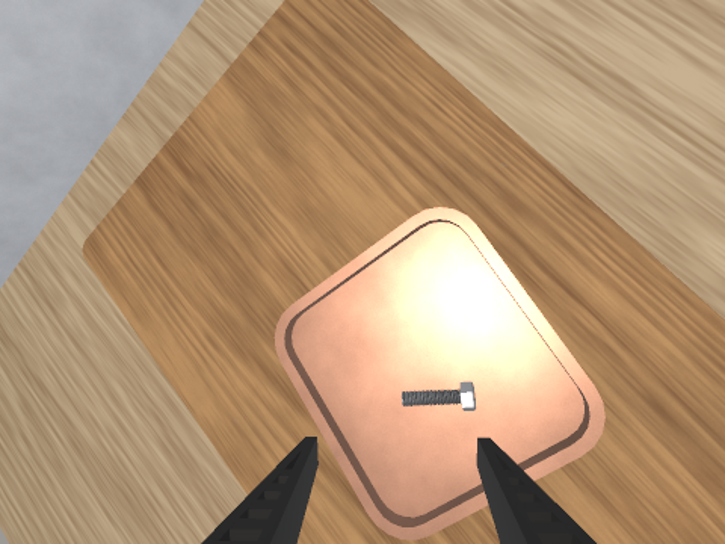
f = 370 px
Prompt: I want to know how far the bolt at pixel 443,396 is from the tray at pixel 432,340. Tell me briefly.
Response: roughly 3.6 cm

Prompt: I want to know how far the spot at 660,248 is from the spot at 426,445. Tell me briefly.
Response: roughly 18.9 cm

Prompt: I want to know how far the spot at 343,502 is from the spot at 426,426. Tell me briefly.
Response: roughly 8.5 cm

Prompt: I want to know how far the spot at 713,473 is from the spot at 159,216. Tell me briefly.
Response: roughly 42.0 cm

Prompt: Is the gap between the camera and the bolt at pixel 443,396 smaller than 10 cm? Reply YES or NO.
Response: NO.

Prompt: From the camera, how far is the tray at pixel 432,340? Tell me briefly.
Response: The depth is 24.3 cm.

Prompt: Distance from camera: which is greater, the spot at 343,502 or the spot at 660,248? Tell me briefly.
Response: I think the spot at 343,502.

